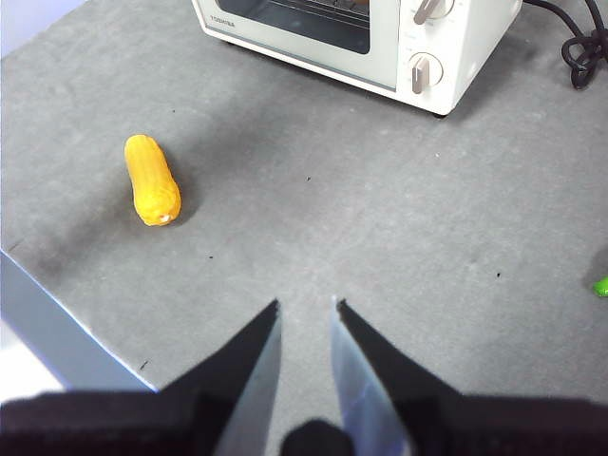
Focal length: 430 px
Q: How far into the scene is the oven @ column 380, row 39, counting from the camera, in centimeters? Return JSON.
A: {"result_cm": 43.4}
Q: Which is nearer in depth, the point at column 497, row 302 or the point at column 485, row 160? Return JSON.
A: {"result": "point at column 497, row 302"}
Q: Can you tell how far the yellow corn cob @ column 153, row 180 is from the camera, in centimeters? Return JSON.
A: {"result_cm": 44.6}
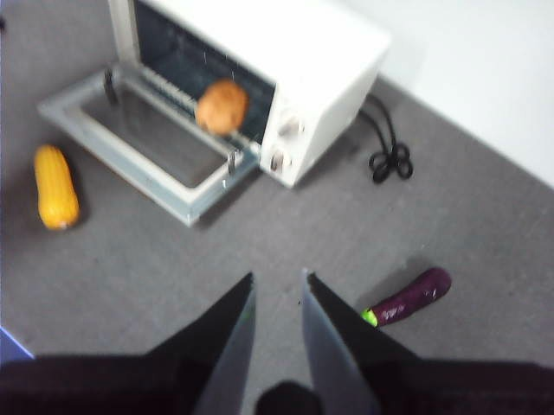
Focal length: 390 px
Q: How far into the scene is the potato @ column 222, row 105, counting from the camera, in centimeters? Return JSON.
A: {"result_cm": 51.6}
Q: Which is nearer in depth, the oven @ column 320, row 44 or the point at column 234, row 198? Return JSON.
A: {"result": "oven @ column 320, row 44"}
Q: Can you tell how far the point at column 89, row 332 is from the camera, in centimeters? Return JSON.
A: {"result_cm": 46.7}
